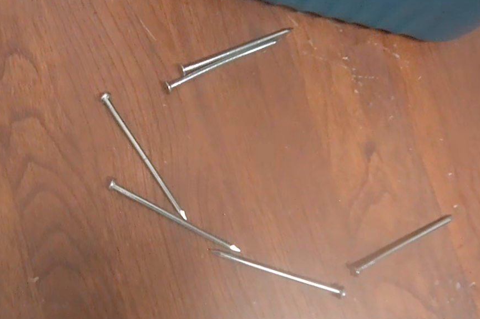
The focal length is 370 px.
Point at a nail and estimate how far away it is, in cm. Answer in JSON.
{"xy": [104, 97], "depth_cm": 19.8}
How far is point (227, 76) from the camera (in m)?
0.21
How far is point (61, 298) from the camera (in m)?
0.18
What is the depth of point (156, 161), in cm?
20.2
